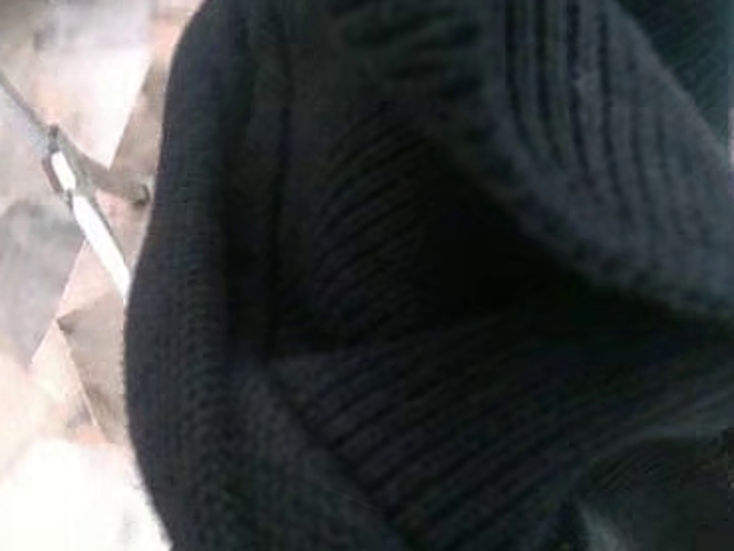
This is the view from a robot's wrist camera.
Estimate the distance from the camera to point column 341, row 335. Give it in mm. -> 62 mm.
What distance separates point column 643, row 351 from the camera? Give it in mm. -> 65 mm.
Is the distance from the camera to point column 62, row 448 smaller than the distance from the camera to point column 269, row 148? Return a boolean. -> False
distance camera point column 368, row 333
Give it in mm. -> 61 mm.
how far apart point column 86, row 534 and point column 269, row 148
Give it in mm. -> 830 mm.
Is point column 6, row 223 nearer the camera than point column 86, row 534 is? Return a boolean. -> False
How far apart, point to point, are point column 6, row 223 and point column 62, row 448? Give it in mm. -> 362 mm.
